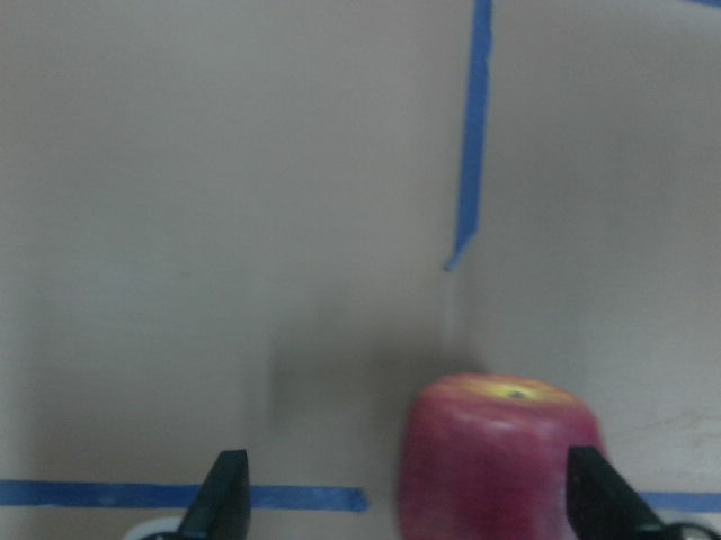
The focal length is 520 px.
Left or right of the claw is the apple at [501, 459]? From what I can see, right.
